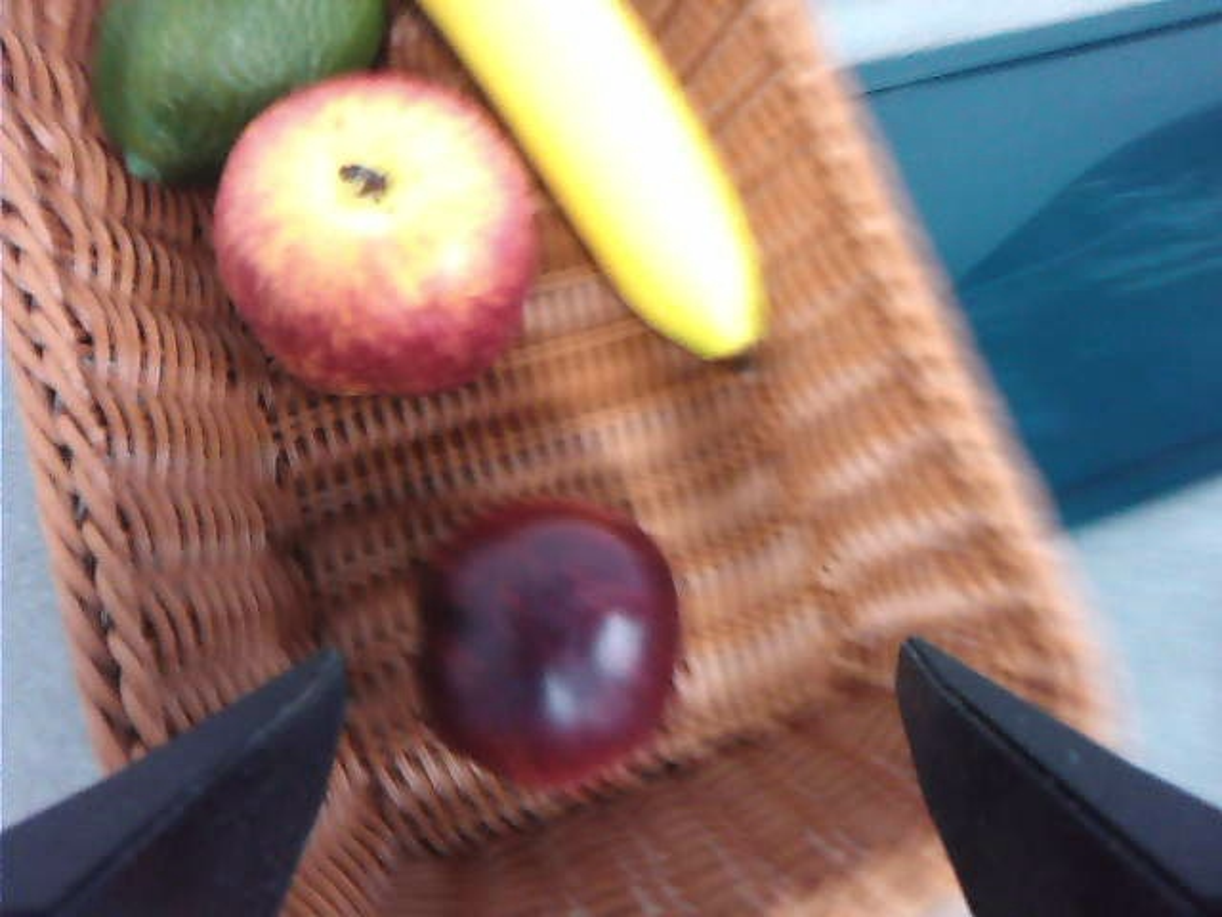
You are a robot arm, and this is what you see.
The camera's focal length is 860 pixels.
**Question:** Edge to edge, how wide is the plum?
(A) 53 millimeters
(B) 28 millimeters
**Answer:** A

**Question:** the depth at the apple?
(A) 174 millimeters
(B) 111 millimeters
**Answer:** A

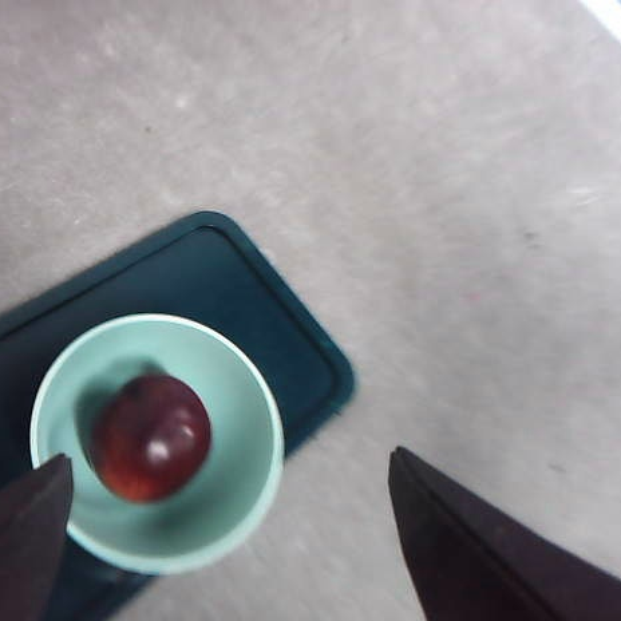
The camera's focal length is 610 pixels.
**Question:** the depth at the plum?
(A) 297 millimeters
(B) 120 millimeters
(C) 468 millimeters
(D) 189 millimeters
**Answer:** A

